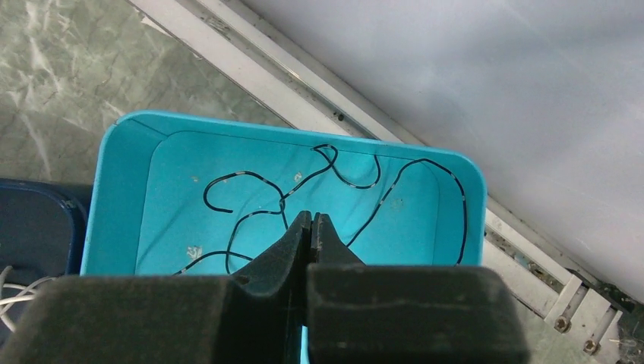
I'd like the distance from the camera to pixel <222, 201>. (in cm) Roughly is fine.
20
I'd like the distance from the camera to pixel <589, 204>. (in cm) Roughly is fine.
19
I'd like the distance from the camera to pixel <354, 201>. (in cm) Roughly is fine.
21
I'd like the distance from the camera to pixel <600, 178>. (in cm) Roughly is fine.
16
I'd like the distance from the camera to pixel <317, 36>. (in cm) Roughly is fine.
21
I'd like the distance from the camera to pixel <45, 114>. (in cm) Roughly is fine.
19
